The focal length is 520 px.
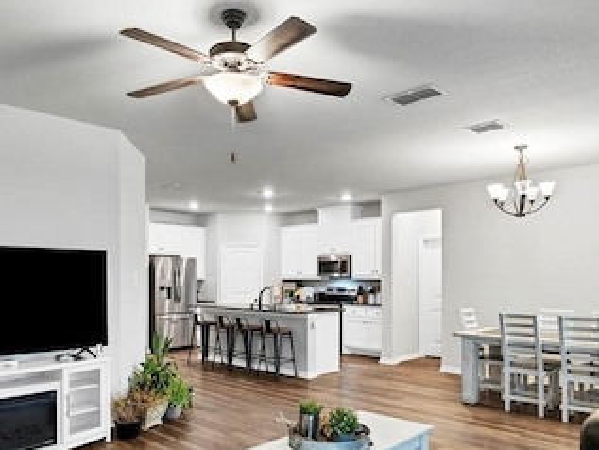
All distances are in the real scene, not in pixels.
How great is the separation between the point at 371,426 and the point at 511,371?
9.07ft

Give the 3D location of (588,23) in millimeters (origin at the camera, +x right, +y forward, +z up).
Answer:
(1463, 2828, 1009)

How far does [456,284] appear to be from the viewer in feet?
23.7

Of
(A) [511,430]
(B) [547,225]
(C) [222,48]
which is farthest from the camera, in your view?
(B) [547,225]

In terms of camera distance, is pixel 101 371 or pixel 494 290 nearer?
pixel 101 371

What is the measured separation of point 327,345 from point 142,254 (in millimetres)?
3278

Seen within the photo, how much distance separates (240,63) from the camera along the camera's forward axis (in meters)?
2.50

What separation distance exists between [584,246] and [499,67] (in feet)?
12.3

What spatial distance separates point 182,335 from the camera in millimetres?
9293

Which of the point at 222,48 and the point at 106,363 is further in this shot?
the point at 106,363

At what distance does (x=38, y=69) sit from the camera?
10.6 ft

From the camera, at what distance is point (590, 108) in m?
4.19

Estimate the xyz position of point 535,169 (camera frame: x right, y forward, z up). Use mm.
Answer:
(2806, 6469, 636)

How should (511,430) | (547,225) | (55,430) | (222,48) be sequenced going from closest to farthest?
(222,48), (55,430), (511,430), (547,225)

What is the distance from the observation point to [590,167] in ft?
20.5

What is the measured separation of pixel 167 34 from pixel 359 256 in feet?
22.0

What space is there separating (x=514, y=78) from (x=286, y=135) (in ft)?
6.38

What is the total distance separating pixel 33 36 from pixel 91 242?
2.00 meters

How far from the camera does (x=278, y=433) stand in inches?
169

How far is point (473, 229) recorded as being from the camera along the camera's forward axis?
7.10 meters

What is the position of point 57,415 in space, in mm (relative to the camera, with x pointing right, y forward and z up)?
(-1827, 3729, -1438)

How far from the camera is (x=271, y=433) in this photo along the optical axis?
14.1 ft
